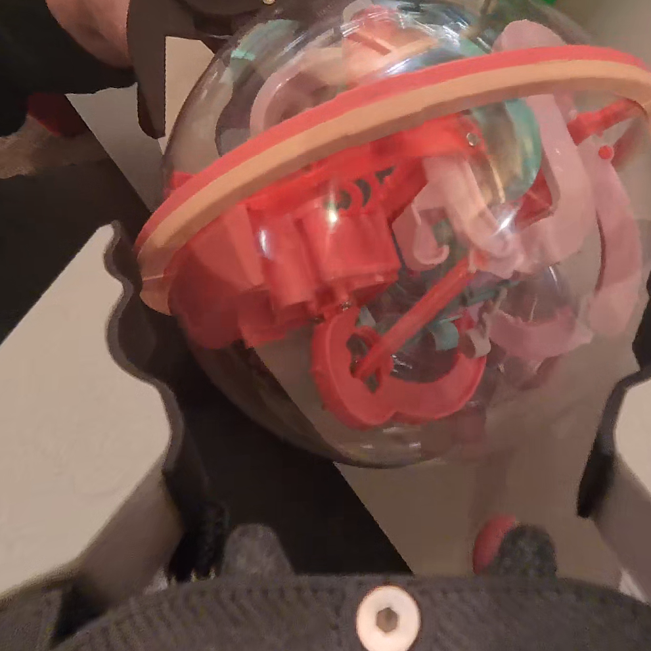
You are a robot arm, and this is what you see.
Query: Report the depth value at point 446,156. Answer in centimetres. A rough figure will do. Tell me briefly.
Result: About 10 cm from the camera.
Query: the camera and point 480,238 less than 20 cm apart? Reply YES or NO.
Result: YES.
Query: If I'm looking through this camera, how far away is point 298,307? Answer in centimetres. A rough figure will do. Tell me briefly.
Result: About 12 cm from the camera.
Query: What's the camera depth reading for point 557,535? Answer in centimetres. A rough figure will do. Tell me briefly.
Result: Depth: 21 cm.
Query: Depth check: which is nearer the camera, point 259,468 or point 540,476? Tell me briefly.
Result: Closer: point 540,476
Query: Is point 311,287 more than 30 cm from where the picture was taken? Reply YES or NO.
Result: NO.
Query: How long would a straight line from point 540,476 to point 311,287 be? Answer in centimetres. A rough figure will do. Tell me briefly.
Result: Approximately 16 cm.
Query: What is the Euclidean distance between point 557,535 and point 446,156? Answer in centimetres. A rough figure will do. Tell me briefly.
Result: Approximately 17 cm.
